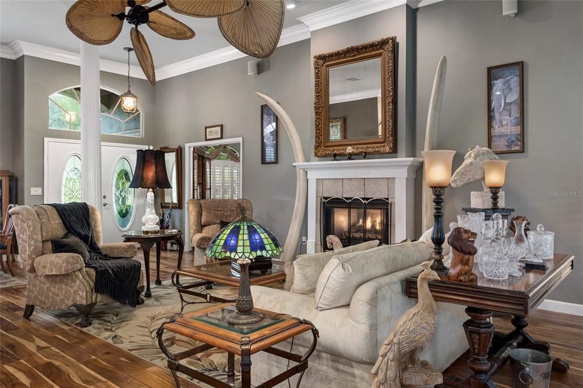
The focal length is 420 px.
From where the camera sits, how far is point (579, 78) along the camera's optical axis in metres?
3.87

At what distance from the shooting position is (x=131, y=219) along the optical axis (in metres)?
7.88

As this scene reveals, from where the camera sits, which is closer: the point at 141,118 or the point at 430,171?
the point at 430,171

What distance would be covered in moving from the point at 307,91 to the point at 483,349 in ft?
14.5

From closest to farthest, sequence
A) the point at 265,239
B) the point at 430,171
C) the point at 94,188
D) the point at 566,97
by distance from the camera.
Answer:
the point at 265,239, the point at 430,171, the point at 566,97, the point at 94,188

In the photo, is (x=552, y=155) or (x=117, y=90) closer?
(x=552, y=155)

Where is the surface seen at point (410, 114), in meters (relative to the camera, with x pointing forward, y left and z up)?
(4.85, -1.36, 0.92)

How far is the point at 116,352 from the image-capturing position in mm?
2969

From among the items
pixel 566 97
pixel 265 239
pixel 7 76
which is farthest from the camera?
pixel 7 76

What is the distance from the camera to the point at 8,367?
2707mm

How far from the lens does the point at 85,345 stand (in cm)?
308

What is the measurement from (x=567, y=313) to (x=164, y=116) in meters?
7.00

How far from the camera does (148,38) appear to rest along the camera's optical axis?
6336 millimetres

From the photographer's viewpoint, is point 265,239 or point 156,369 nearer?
point 265,239

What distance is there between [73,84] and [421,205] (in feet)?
19.6

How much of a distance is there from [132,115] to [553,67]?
6721mm

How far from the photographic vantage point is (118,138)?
7695mm

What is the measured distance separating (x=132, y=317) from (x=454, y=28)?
4.38m

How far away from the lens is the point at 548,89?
4016mm

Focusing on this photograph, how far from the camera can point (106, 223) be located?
7477 mm

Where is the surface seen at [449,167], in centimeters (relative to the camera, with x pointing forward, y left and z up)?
(245, -92, 15)

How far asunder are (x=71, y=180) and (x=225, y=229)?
20.1ft

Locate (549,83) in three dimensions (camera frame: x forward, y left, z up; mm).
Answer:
(4012, -2455, 1047)
